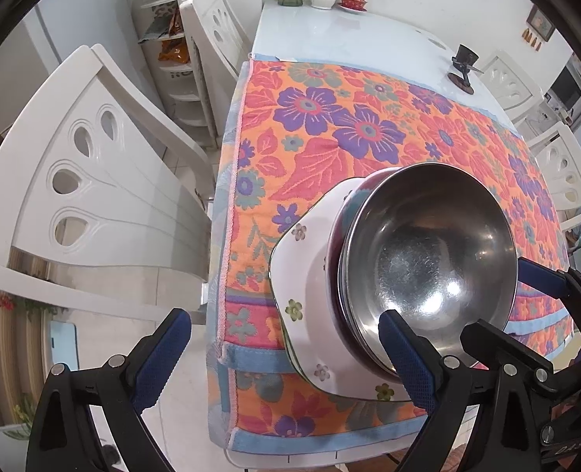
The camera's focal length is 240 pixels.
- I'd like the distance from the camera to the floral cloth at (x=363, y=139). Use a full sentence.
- From the lens, the floral cloth at (x=363, y=139) is about 0.286 meters away.
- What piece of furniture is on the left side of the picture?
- It is a white chair with oval cut-outs in its back.
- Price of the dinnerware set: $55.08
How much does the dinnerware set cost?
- $55.08
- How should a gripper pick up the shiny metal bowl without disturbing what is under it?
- Grip it gently by the rim and lift it straight up, keeping it level.
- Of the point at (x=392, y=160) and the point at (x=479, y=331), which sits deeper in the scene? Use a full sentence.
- Given the point at (x=392, y=160) and the point at (x=479, y=331), the farther one from the lens is the point at (x=392, y=160).
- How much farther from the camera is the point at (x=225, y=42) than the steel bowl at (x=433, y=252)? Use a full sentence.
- Measured from the camera, the point at (x=225, y=42) sits behind the steel bowl at (x=433, y=252) by 0.260 meters.
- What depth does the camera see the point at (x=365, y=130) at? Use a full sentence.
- The point at (x=365, y=130) appears at a camera distance of 0.293 meters.
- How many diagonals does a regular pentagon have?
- Five
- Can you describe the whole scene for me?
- A camera looks down on a dining table with white chairs around it and a light tiled floor below. Tableware is stacked on a brightly coloured covering, and black gripper parts show along the bottom and right edges.
